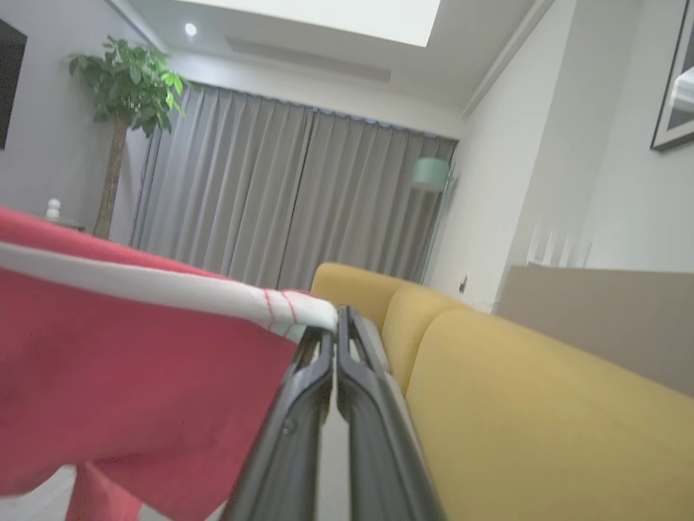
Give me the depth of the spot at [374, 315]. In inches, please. 98.2
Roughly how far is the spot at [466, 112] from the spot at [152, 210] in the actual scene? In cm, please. 305.7
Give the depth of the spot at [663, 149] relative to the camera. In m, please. 1.200
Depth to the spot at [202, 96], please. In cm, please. 348.2
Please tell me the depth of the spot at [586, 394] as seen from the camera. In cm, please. 48.6
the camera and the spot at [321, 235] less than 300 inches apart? yes
